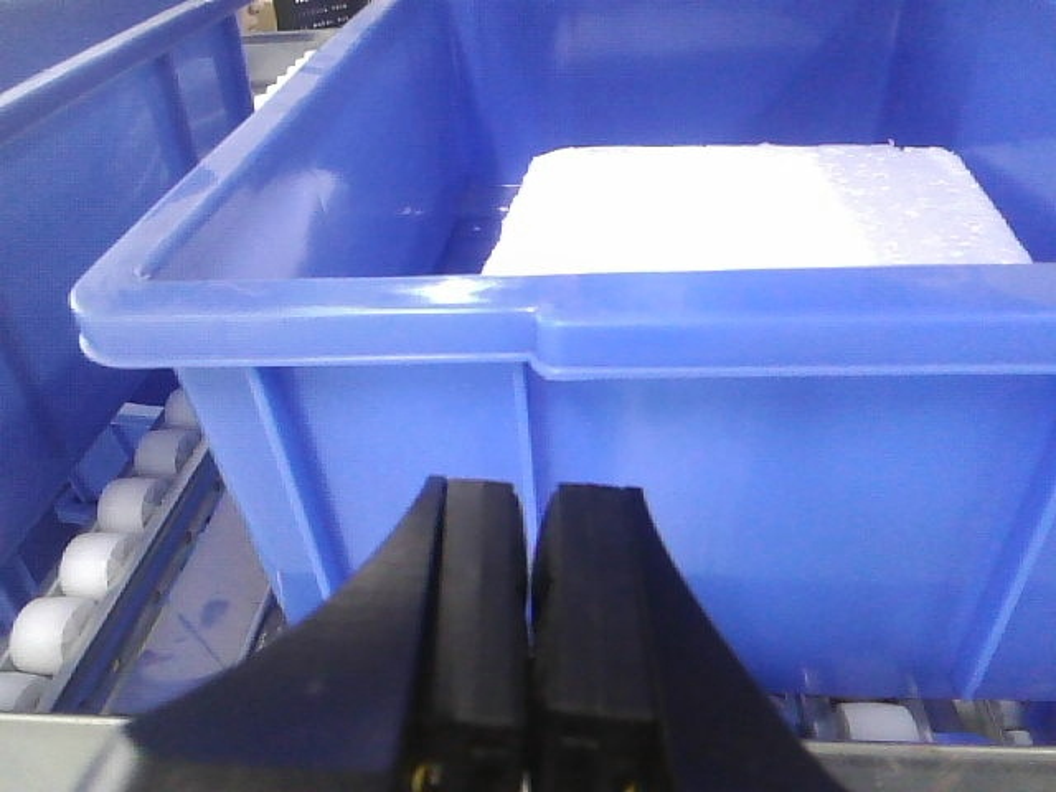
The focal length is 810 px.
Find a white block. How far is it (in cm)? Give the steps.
Pixel: (751, 205)
Edges: (507, 213), (990, 201)
Apparent size = sqrt((990 - 507)^2 + (213 - 201)^2) = 483 px
Actual size: about 24.0 cm
Distance from the camera = focal length * actual size / apparent size = 810 * 24.0 / 483 = 40.2 cm
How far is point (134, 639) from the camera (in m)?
0.318
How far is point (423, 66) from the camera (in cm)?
50.8
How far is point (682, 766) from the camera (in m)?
0.064
